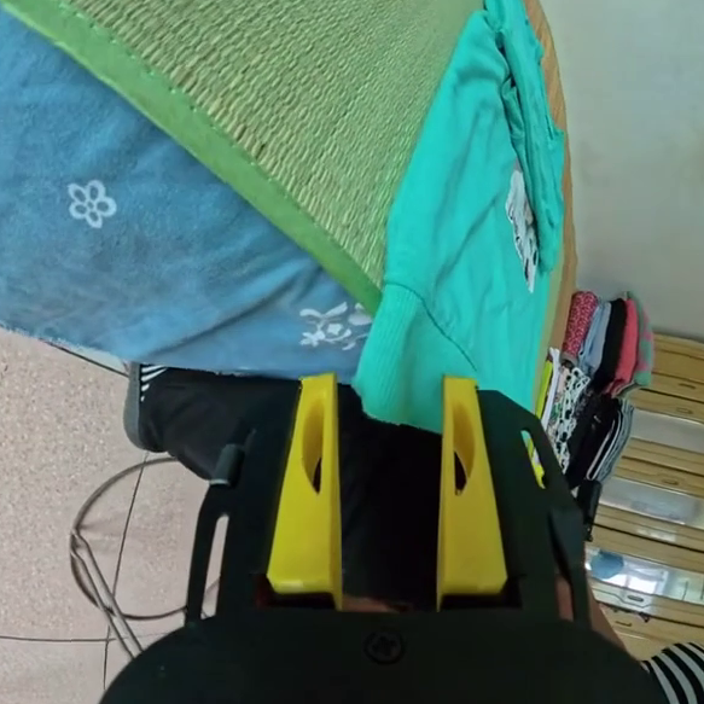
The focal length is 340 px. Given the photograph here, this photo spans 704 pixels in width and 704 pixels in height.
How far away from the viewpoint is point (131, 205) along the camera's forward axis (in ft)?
0.38

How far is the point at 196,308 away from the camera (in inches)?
7.02

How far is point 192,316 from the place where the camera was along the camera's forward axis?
0.18 meters

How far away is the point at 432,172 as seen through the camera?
18.8cm

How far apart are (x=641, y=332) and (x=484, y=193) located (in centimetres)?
146.1

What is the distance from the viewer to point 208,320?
0.19 meters

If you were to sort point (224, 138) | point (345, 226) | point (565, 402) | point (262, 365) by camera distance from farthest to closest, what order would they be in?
point (565, 402), point (262, 365), point (345, 226), point (224, 138)

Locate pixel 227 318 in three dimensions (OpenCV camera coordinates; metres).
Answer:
(-0.073, -0.021, 0.195)

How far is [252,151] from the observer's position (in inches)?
4.34

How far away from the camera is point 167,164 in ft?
0.36

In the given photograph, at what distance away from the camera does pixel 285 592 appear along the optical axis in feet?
0.19

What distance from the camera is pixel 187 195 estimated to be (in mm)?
122

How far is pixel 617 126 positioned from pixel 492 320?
98.6 cm

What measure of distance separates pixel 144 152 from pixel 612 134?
1.22 m

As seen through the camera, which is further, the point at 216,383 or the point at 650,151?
the point at 650,151

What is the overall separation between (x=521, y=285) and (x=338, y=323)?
35.1 cm

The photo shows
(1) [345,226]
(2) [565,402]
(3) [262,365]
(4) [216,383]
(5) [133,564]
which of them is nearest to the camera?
(1) [345,226]

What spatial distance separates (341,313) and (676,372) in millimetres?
2043

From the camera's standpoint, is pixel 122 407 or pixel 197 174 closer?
pixel 197 174

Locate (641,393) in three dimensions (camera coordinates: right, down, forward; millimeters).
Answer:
(1514, 173, 1374)

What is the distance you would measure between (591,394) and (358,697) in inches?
61.77

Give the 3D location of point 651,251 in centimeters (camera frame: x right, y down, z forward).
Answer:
(121.1, -46.0, 103.9)

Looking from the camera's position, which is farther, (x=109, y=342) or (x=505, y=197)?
(x=505, y=197)
